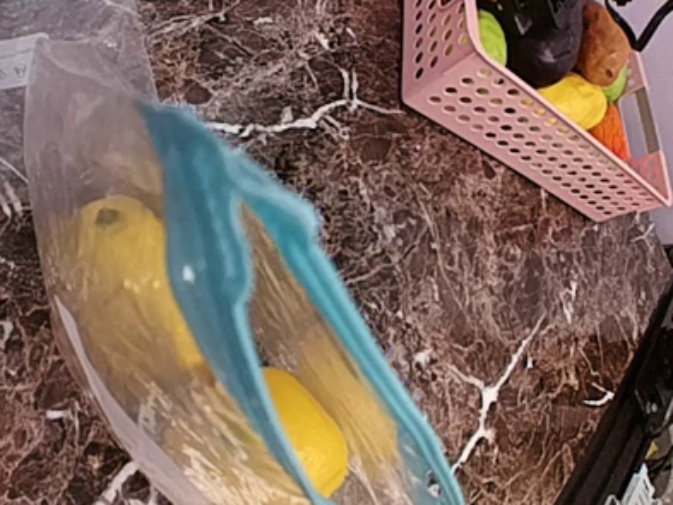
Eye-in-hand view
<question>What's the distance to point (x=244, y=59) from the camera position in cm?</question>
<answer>33.4</answer>
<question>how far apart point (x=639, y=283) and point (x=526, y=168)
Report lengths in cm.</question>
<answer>23.3</answer>
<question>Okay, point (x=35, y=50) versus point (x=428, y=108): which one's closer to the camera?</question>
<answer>point (x=35, y=50)</answer>
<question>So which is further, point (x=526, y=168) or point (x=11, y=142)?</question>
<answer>point (x=526, y=168)</answer>
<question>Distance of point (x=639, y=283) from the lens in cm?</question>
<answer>58.2</answer>
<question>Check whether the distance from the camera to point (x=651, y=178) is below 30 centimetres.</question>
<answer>no</answer>
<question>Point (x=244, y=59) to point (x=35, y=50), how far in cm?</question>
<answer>12.6</answer>
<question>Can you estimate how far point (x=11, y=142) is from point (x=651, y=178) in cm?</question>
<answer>54.0</answer>
